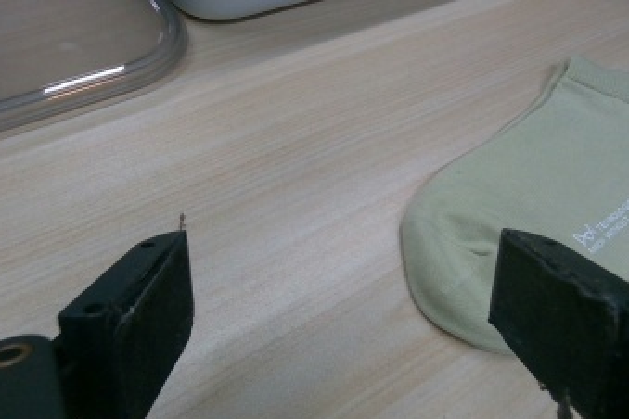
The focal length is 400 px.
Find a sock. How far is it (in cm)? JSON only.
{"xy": [585, 177], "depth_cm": 18.4}
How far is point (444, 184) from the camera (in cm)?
17.3
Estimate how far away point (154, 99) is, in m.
0.181
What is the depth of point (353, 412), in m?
0.125
